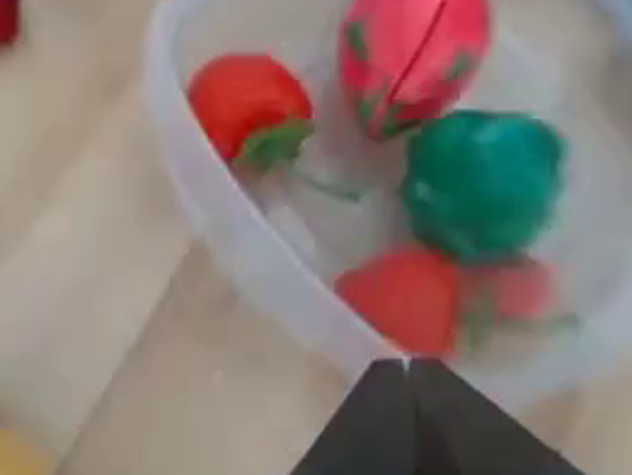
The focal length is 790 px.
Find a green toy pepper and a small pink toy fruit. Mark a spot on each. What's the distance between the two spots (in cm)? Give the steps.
Green toy pepper: at (485, 156), depth ≈ 23.2 cm
Small pink toy fruit: at (417, 23), depth ≈ 24.4 cm
Difference in the image plane ≈ 4.7 cm
Depth difference = 24.4 - 23.2 = 1.2 cm
Total distance = √(difference in the image plane² + depth difference²) = √(4.7² + 1.2²) = 4.9 cm
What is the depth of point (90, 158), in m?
0.26
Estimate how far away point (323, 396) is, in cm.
24.6
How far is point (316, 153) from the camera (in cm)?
27.0
